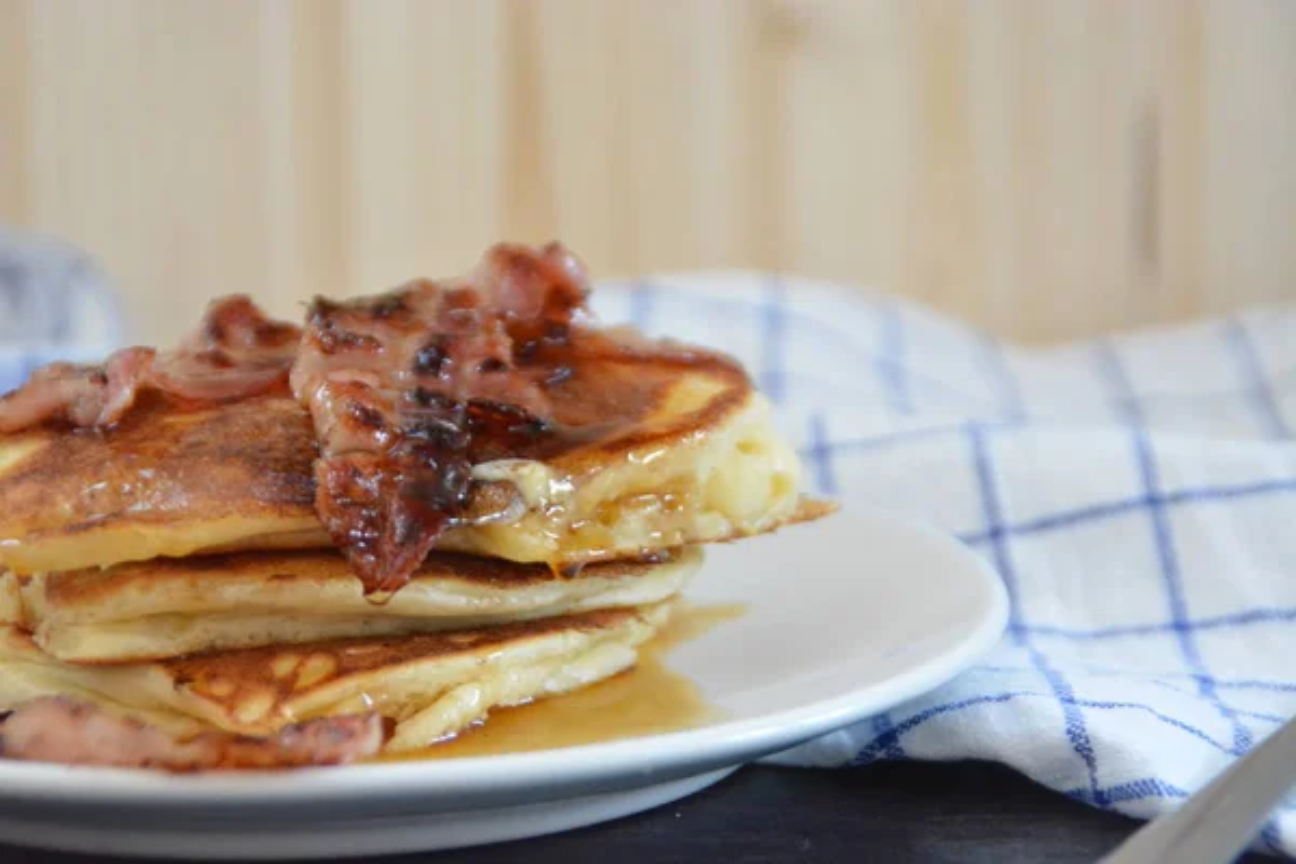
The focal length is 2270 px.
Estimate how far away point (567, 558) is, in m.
0.316
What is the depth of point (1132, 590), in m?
0.418
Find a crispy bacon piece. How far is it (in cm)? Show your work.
Location: (426, 396)
Edges: (331, 534), (551, 245)
Apparent size = sqrt((551 - 331)^2 + (534 - 245)^2) = 363 px
Real size: about 5.2 cm
Depth = focal length * real size / apparent size = 2270 * 5.2 / 363 = 32.5 cm
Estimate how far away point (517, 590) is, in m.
0.323
